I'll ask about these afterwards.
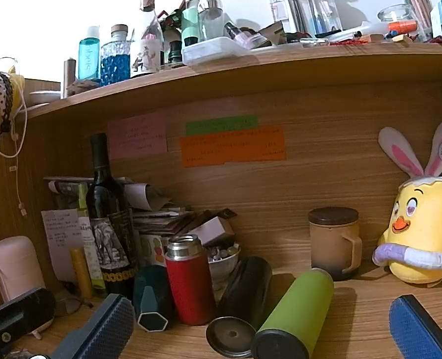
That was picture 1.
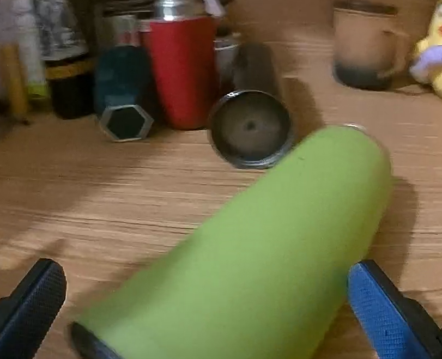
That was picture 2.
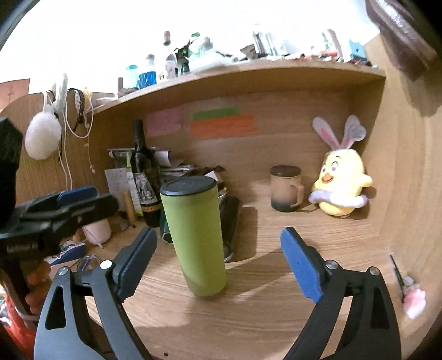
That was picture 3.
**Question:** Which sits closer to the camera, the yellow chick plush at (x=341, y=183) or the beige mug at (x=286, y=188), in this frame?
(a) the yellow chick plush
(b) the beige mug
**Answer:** a

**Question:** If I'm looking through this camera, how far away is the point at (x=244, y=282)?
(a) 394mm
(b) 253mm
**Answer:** b

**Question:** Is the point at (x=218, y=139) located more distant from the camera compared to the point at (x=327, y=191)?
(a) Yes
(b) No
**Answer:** a

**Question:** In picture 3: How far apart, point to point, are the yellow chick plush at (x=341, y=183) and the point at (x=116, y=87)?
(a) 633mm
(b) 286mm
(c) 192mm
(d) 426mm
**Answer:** a

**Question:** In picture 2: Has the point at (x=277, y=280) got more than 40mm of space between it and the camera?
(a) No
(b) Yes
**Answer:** b

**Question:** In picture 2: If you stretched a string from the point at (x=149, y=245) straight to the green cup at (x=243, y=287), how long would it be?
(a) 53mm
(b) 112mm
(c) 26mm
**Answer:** b

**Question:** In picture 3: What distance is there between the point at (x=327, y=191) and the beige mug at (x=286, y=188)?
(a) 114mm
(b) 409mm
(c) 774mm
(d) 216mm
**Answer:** a

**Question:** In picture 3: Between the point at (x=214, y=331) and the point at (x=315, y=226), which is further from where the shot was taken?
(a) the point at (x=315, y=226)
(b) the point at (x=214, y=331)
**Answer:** a

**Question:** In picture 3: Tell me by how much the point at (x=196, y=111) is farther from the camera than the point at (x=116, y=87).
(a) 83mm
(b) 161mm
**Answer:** b

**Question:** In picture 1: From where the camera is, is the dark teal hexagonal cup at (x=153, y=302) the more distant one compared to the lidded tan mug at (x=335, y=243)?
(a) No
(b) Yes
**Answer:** a

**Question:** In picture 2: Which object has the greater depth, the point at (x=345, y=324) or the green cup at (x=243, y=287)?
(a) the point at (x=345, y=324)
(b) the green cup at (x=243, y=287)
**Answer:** a

